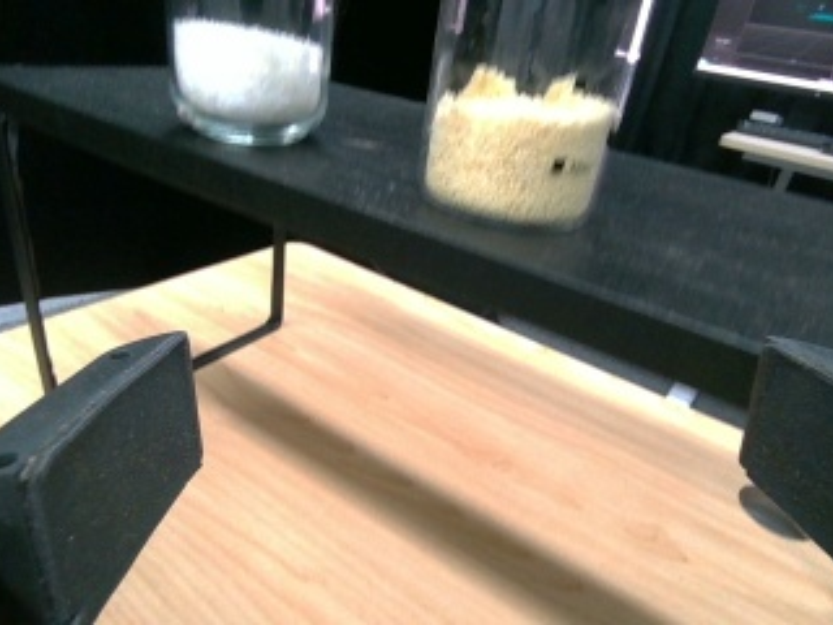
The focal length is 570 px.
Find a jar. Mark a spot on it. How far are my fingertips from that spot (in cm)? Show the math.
Where the fingertips would meet: at (462, 345), depth ≈ 11.2 cm
Jar: at (248, 45), depth ≈ 19.2 cm
Ahead = object depth - fingertip depth = 19.2 - 11.2 = 8.0 cm
Right of the fingertips ≈ -6.7 cm
Down from the fingertips ≈ -9.8 cm
Straight-line distance = √(ahead² + right² + down²) = √(8.0² + (-6.7)² + (-9.8)²) = 14.3 cm
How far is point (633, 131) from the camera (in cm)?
192.8
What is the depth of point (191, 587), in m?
0.284
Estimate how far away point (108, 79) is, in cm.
29.7
